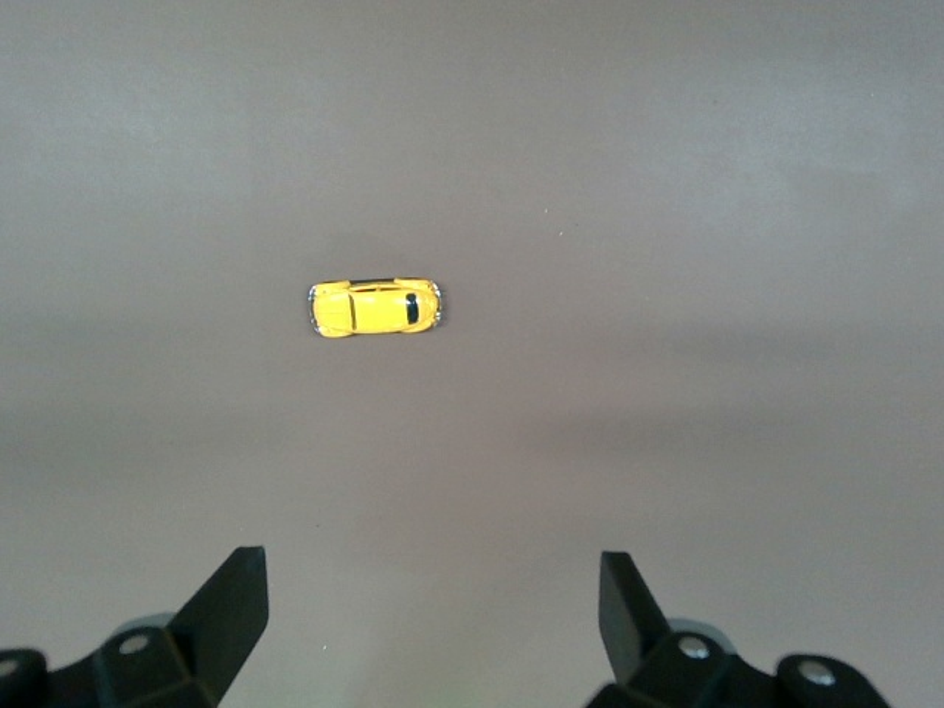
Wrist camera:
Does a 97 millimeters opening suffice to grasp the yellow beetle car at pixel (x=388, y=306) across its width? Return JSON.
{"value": true}
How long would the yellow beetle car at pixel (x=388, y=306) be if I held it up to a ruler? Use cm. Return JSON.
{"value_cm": 11.1}
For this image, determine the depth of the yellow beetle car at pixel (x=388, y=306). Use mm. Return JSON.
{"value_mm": 468}
